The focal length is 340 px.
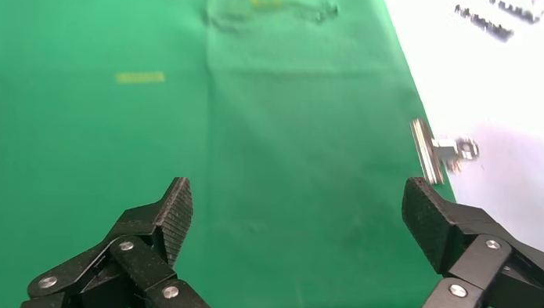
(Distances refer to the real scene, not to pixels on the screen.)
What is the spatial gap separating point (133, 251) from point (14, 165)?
1.006ft

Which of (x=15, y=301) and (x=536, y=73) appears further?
(x=536, y=73)

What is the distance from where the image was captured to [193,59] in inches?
16.32

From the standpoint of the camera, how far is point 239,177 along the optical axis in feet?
1.116

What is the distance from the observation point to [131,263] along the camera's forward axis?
91 mm

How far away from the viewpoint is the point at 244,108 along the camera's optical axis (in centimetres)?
38.4

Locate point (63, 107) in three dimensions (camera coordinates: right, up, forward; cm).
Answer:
(-21.9, 4.8, 36.2)

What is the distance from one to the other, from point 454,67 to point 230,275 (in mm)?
490

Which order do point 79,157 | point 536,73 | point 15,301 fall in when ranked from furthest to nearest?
point 536,73, point 79,157, point 15,301

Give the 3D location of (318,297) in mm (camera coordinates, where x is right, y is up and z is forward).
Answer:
(40, -123, 288)

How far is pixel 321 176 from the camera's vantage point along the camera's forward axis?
349mm

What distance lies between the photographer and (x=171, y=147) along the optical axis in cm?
35.0

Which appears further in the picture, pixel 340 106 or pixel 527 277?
pixel 340 106

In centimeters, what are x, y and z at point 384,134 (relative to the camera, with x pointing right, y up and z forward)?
(12.7, 2.2, 38.3)

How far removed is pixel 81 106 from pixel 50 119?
0.103 feet

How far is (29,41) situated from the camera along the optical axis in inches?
15.88

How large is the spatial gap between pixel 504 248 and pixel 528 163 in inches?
18.69

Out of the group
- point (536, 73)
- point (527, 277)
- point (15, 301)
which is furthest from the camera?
point (536, 73)

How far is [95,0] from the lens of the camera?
449mm

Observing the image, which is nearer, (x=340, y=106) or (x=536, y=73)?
(x=340, y=106)

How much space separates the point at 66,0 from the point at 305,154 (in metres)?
0.365

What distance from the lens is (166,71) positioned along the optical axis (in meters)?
0.401

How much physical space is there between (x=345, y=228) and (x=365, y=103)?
15.9 cm
